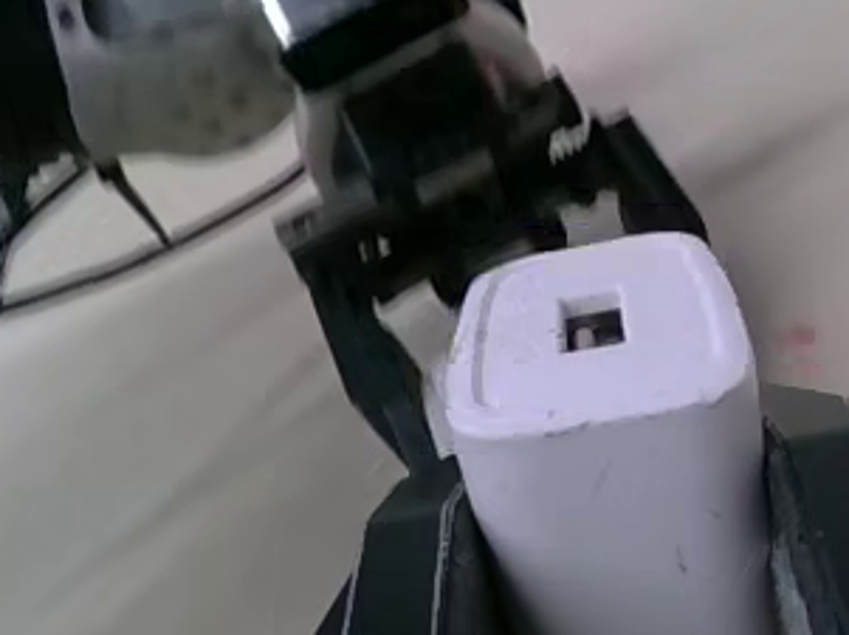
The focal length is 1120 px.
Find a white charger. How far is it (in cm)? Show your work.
Position in the image: (624, 579)
Edges: (509, 585), (769, 550)
Apparent size = √((769 - 509)² + (585 - 550)²) = 262 px
True size ≈ 1.9 cm
Depth = focal length · true size / apparent size = 1120 · 1.9 / 262 = 8.1 cm
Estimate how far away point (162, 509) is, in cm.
32.6
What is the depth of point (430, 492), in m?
0.084
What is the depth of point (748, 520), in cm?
7.9
